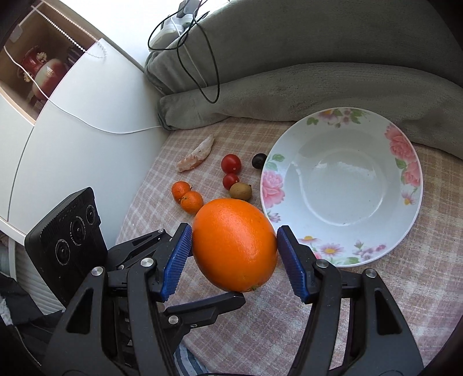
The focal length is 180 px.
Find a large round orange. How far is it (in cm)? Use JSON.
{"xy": [234, 244], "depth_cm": 10.2}
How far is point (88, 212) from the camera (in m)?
0.119
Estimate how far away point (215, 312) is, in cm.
9.5
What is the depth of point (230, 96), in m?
0.288
